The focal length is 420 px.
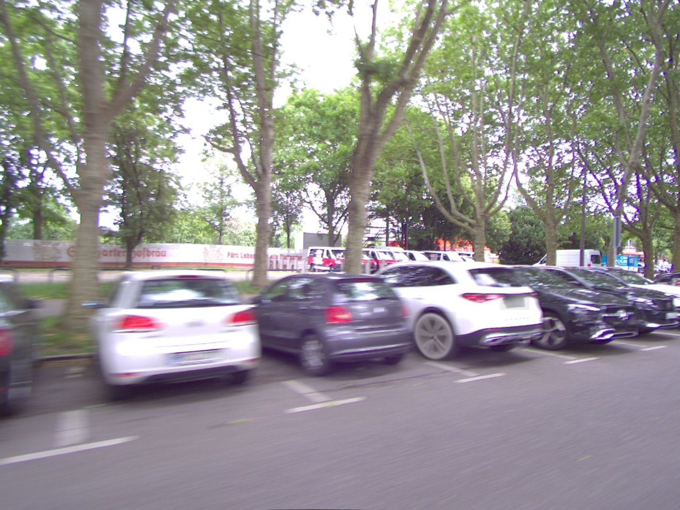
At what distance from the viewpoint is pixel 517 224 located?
59044 millimetres

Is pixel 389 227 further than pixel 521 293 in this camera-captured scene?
Yes

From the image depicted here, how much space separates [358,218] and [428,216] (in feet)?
135

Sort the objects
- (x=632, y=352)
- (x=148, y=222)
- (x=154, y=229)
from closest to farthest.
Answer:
(x=632, y=352), (x=148, y=222), (x=154, y=229)

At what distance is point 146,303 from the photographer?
14.5 ft

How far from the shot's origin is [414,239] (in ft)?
160

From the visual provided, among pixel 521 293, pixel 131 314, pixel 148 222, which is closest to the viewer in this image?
pixel 131 314

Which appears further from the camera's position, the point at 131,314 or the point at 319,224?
the point at 319,224

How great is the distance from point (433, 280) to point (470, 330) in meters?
1.09

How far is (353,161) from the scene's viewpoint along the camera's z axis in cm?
1145

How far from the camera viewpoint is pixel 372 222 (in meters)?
64.6

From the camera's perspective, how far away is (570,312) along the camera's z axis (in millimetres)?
7866

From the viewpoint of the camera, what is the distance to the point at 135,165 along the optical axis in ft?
114

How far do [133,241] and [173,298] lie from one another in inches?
1311

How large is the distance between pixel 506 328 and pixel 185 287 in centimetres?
488

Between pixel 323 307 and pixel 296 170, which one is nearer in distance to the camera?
pixel 323 307

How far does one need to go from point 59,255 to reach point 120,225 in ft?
19.7

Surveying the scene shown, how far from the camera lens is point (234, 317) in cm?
496

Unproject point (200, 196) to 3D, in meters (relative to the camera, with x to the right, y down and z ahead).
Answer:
(-16.54, -6.65, 48.72)

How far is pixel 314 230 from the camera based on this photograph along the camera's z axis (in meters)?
56.5

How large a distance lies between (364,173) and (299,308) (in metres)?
7.14

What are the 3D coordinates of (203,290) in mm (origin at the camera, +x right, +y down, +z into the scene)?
(-1641, 415, 4944)

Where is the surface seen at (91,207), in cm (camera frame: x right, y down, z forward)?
(-517, -96, 845)
